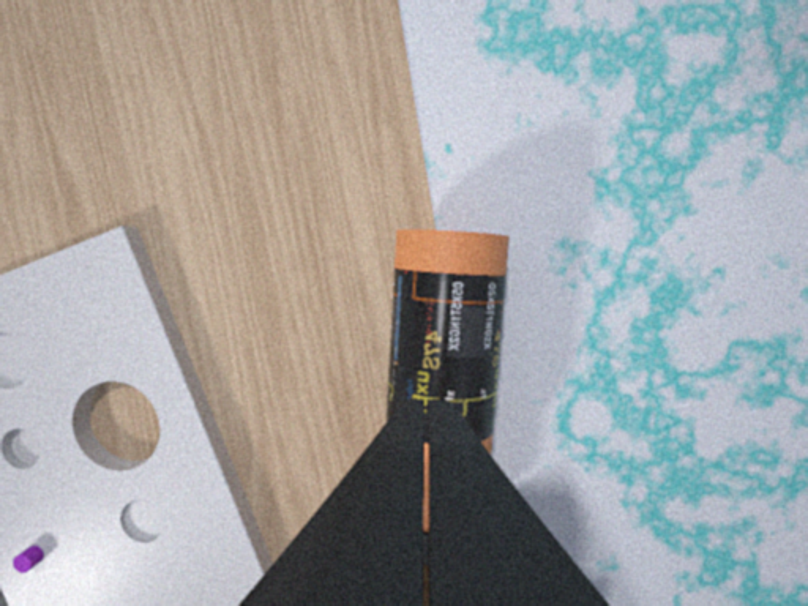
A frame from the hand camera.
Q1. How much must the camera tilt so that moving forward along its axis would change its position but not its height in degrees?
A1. 82

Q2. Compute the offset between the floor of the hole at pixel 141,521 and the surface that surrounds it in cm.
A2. 0.3

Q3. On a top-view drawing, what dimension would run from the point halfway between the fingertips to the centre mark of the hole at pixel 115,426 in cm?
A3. 15.7

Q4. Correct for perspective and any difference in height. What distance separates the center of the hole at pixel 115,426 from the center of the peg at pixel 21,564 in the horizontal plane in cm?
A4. 8.2

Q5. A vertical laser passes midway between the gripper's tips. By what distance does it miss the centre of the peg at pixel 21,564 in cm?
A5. 22.7

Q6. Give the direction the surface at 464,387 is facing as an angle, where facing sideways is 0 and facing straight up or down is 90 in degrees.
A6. 69

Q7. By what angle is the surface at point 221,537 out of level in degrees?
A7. 0

